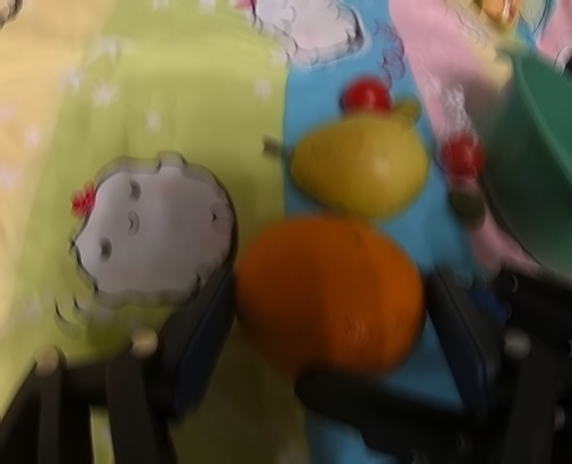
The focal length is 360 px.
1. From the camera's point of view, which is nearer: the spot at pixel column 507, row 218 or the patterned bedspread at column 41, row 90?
I'd say the patterned bedspread at column 41, row 90.
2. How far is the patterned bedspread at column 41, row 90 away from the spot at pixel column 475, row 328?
It comes to 0.210m.
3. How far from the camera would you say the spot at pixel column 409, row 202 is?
0.164m.
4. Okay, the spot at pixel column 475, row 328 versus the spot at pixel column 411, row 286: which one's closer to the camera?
It's the spot at pixel column 475, row 328.
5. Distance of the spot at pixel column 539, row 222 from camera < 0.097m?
no
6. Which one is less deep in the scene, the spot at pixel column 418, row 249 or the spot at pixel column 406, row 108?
Should be the spot at pixel column 418, row 249.
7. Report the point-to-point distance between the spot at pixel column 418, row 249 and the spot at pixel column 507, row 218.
Roughly 0.083m in a straight line.
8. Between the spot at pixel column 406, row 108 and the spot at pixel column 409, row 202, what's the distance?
roughly 0.097m
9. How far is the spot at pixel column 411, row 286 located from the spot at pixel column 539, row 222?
0.150m or so.
